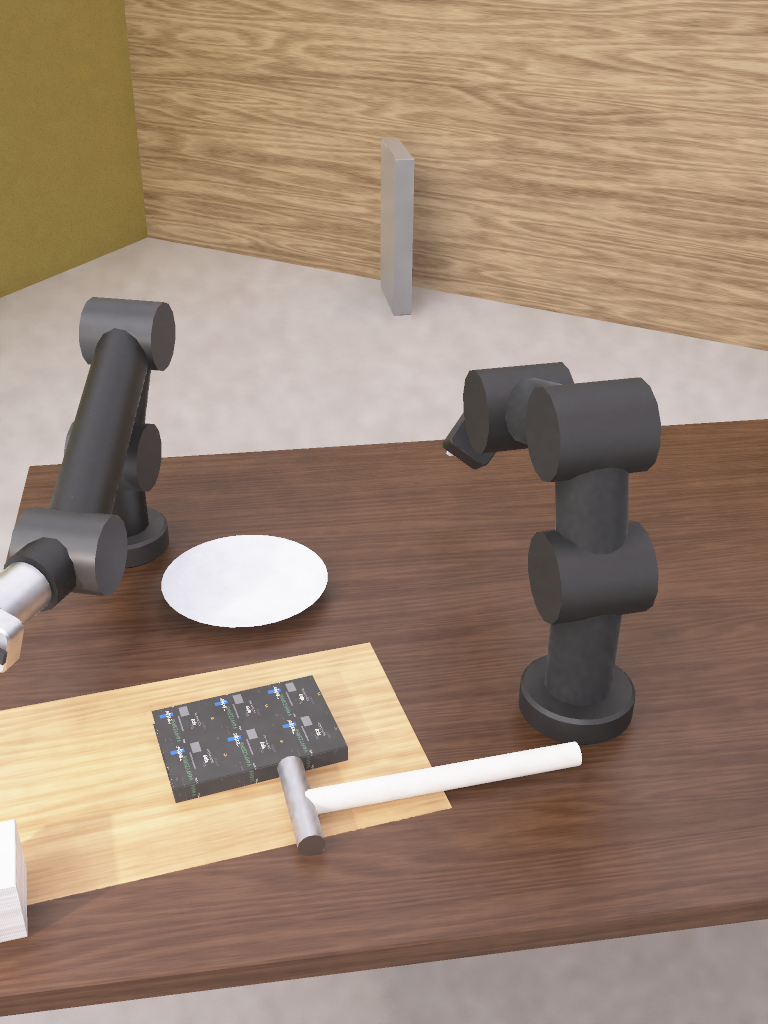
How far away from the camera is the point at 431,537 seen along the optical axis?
155.8 centimetres

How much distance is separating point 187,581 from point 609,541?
582mm

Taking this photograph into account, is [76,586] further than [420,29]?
No

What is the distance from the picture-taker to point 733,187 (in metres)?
3.780

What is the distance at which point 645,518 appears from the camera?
1607 mm

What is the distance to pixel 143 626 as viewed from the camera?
137.6 cm

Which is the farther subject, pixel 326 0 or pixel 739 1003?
pixel 326 0

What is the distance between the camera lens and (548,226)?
415.2 centimetres

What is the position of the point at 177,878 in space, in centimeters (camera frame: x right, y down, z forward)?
(-19.1, 33.9, 104.0)

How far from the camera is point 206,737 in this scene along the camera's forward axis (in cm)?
117.5

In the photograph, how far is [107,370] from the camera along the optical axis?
1.373m

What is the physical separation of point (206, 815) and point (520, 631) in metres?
0.459

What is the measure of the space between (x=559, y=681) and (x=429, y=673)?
0.170 metres

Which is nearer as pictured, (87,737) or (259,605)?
(87,737)

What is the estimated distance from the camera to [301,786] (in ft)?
3.626

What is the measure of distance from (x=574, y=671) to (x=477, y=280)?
3387mm

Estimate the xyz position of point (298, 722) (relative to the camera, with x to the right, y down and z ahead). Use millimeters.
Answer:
(-91, 224, 1197)

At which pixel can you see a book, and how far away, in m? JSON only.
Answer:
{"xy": [246, 737], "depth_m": 1.176}
